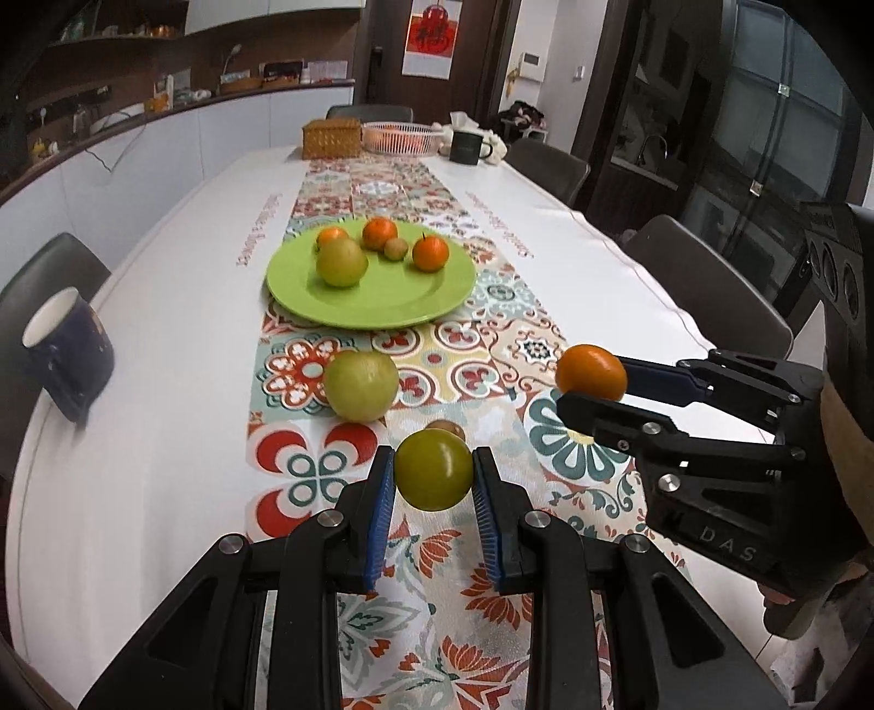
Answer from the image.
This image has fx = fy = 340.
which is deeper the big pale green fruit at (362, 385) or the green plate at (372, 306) The green plate is deeper.
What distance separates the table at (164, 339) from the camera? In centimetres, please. About 24.8 centimetres from the camera.
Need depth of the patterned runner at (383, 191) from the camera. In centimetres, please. It's 55.0 centimetres away.
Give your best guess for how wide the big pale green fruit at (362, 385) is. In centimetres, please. Approximately 4.8 centimetres.
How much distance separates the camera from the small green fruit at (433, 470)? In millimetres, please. About 109 millimetres from the camera.
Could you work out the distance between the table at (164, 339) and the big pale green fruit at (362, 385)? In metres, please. That's roughly 0.227 metres.
